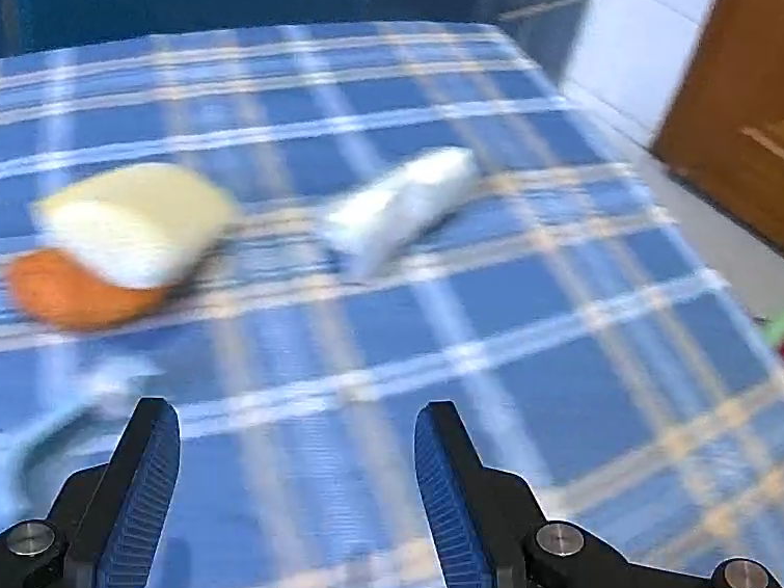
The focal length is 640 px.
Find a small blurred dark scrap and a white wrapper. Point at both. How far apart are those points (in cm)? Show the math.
Small blurred dark scrap: pixel (68, 424), depth ≈ 19.3 cm
White wrapper: pixel (399, 205), depth ≈ 25.8 cm
Gap in the image plane ≈ 13.7 cm
Depth gap = 25.8 − 19.3 = 6.5 cm
Distance = √(gap in the image plane² + depth gap²) = √(13.7² + 6.5²) = 15.2 cm
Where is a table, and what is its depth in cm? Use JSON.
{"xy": [317, 526], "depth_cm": 19.0}
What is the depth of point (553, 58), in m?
1.365
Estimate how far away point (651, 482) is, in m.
0.202
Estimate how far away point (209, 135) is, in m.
0.325
